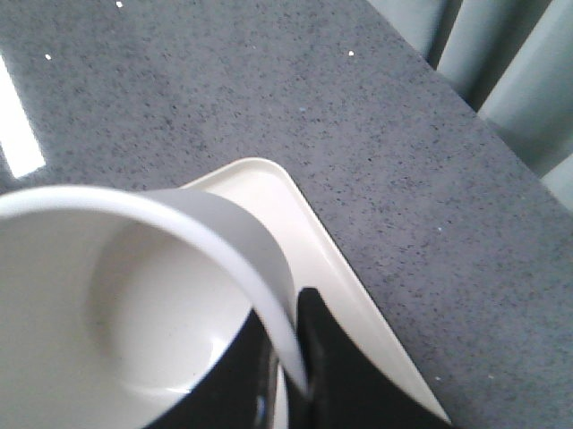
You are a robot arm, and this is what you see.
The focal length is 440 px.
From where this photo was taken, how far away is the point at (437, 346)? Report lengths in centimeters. 32.2
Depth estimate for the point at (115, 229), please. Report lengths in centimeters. 15.4
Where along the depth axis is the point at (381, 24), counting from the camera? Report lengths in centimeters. 46.0
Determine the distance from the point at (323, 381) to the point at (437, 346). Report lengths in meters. 0.279
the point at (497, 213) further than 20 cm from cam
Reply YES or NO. YES
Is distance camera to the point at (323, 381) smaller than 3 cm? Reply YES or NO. NO
